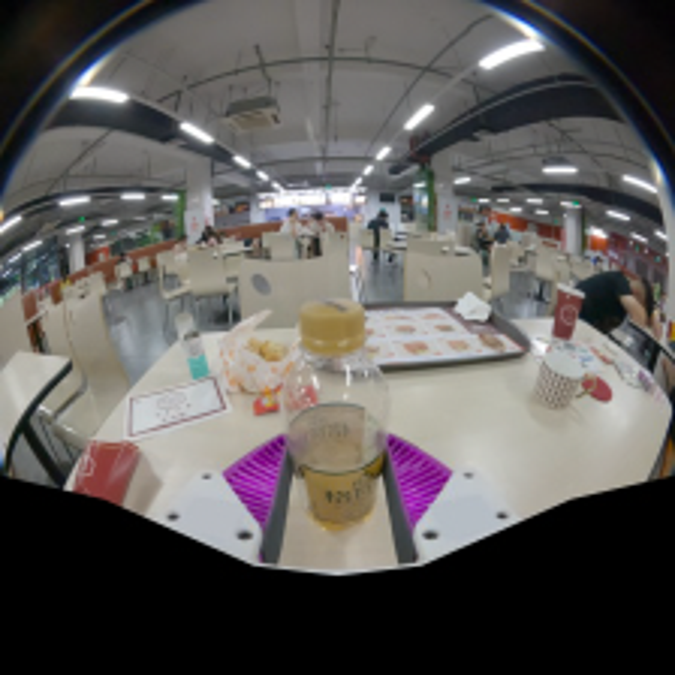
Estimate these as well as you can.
| closer to camera (pixel (x=432, y=209) vs the white table at (x=483, y=423)) | the white table at (x=483, y=423) |
| pixel (x=248, y=293)/the paper sheet at (x=176, y=405) farther from lens | pixel (x=248, y=293) |
| 3D dist the flat tray at (x=444, y=335) to the white table at (x=483, y=423) | 24 centimetres |
| distance pixel (x=357, y=188) to the paper sheet at (x=176, y=405) | 830 centimetres |
| the flat tray at (x=444, y=335) distance to camera | 49 centimetres |
| pixel (x=357, y=188) farther than pixel (x=134, y=369) by | 527 centimetres |
| extra depth of pixel (x=360, y=182) over pixel (x=131, y=447) | 683 centimetres |
